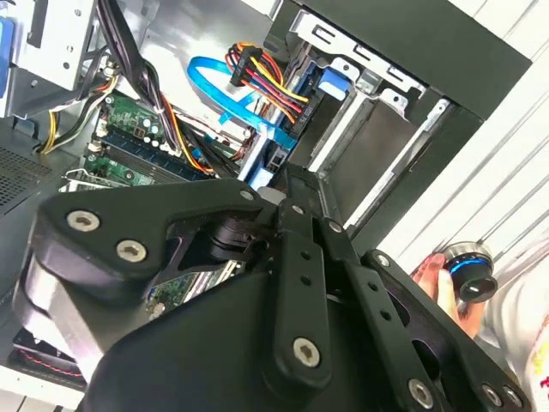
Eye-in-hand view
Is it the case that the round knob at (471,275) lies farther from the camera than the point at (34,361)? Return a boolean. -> true
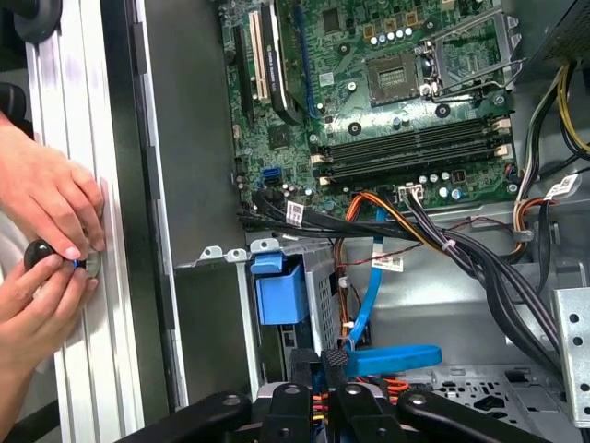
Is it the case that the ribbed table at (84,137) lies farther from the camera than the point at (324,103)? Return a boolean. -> true
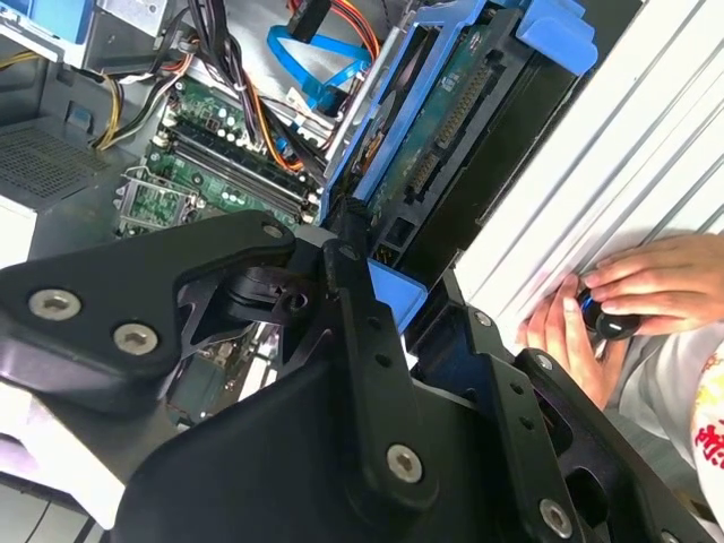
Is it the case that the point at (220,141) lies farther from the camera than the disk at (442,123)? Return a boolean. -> true
